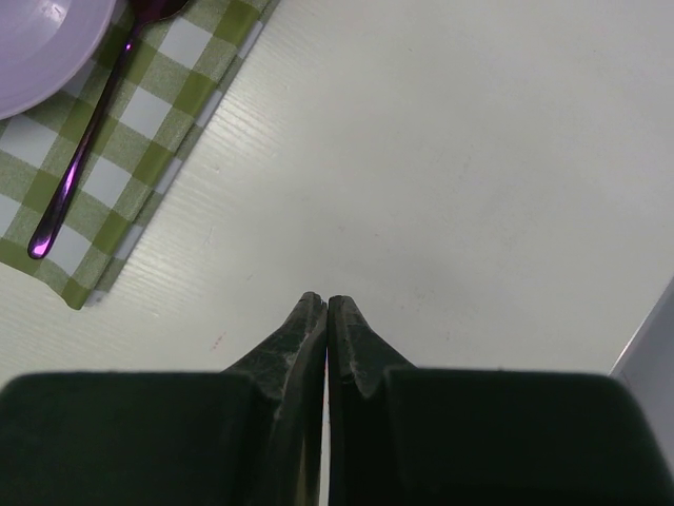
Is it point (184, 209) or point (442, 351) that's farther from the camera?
point (442, 351)
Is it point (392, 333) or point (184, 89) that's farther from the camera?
point (392, 333)
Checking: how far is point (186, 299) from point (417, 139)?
approximately 0.189 meters
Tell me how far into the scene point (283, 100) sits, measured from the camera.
approximately 0.262 meters
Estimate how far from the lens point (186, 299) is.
approximately 0.275 meters
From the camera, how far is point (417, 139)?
approximately 0.281 meters
